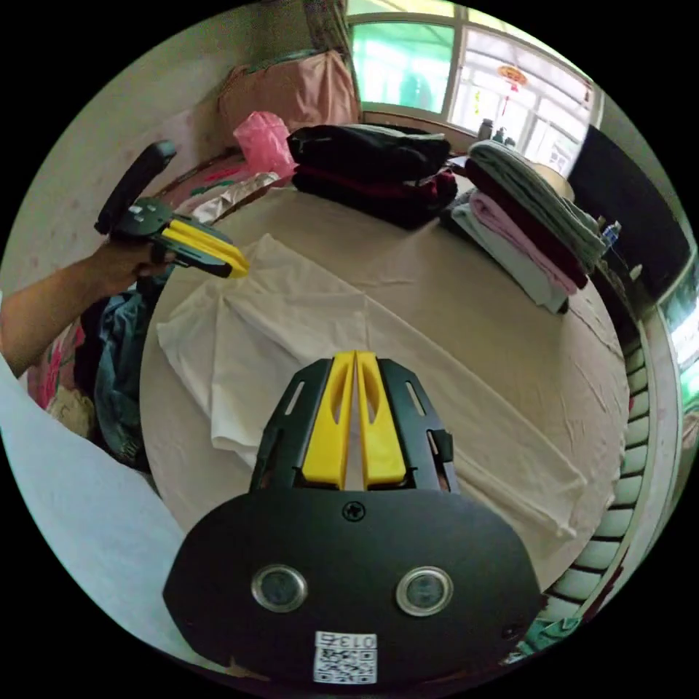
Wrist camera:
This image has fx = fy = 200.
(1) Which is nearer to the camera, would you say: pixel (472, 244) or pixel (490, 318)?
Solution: Pixel (490, 318).
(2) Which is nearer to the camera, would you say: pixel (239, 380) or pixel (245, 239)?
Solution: Pixel (239, 380).
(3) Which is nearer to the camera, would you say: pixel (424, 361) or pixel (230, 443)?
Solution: Pixel (230, 443).
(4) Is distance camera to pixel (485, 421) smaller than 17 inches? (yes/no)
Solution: Yes.
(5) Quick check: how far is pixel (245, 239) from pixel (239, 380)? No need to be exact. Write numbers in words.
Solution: Fourteen inches.
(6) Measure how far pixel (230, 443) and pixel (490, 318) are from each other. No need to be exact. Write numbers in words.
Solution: Twenty-one inches.
